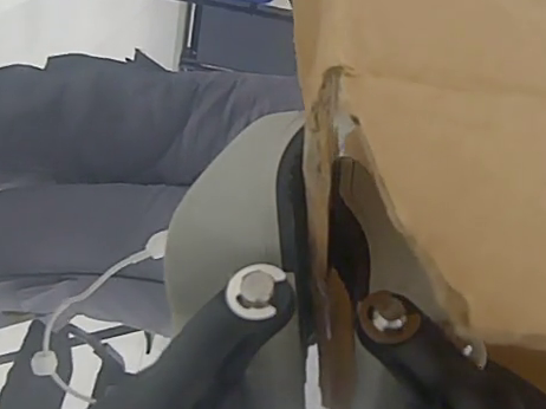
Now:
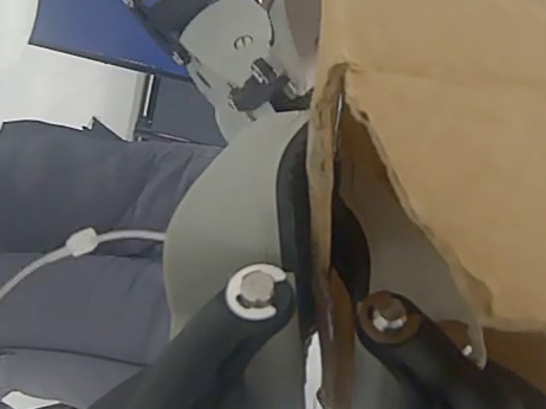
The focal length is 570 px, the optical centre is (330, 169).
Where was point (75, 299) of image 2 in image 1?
[128, 228]
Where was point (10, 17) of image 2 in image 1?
out of view
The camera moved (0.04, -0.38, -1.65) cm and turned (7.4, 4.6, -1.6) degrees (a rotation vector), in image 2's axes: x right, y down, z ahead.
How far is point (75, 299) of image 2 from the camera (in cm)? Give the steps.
Match in image 1: (128, 228)
Lens distortion: small
Corrected for the turn = (128, 228) rotated by (-7.4, -4.6, 1.6) degrees = (67, 300)
Shift in x = 67 - 75 = -8 px, too small to triangulate
Depth ≈ 70.6 cm
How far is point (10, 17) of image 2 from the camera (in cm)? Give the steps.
Match in image 1: out of view, so can't triangulate
Depth ≈ 45.2 cm
